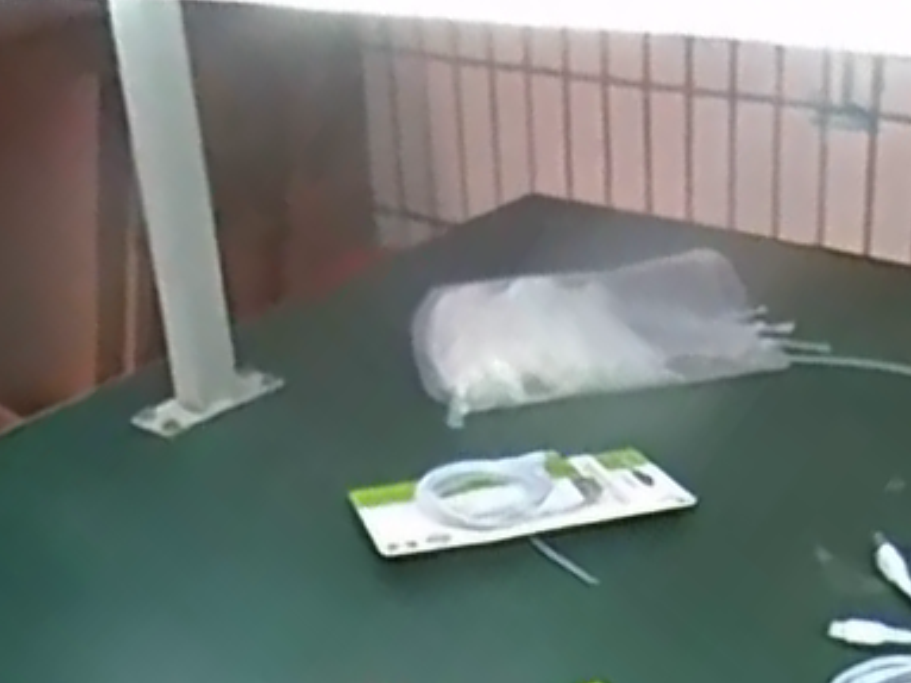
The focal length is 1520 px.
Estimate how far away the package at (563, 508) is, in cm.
86.5
